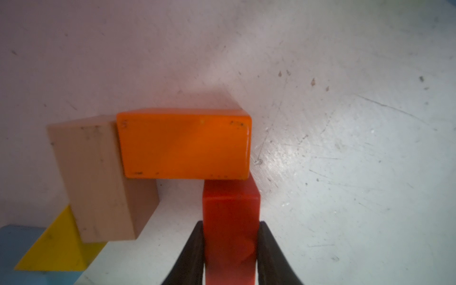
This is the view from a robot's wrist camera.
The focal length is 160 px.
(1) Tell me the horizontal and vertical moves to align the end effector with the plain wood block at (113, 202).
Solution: left by 5.8 cm, up by 2.6 cm
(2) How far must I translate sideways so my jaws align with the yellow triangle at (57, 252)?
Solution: left by 9.3 cm
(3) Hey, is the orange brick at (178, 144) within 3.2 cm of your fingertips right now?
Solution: no
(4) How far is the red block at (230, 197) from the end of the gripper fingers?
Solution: roughly 3.2 cm
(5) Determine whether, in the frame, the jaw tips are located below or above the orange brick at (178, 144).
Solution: below
